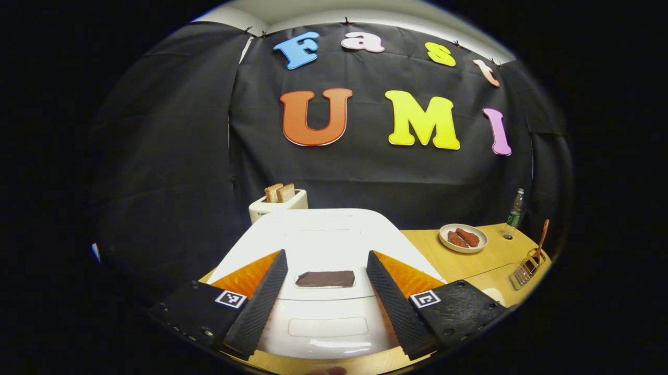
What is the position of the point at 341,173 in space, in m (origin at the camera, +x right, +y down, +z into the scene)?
(0.030, -0.077, 0.662)

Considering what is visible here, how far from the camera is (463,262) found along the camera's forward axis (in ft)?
1.019

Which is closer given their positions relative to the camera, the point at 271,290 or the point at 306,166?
the point at 271,290

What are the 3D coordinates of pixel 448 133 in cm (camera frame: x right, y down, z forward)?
(51.4, -28.7, 57.4)

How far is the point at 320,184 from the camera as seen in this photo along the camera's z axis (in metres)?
0.677

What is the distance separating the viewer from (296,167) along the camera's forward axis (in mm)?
671

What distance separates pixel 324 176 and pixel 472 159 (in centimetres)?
69.9

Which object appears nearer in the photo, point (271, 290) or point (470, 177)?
point (271, 290)

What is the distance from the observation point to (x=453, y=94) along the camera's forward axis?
1.713ft

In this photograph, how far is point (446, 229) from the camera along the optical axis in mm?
497

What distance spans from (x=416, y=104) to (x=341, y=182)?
52.1cm

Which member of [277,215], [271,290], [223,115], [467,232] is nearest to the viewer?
[271,290]

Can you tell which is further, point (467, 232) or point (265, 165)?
point (265, 165)

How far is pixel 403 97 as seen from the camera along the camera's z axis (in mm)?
576

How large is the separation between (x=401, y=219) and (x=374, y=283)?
61.4 centimetres

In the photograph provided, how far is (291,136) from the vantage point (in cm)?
64.9

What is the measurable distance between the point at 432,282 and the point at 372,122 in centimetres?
66.6

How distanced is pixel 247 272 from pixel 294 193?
421 mm

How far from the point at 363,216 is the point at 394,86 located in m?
0.689

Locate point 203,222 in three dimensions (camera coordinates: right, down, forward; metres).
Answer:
(-0.556, 0.158, 0.537)

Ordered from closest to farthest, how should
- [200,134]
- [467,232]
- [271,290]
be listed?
1. [271,290]
2. [467,232]
3. [200,134]

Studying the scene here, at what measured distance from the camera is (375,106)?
601 mm

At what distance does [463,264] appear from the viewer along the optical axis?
0.306 m
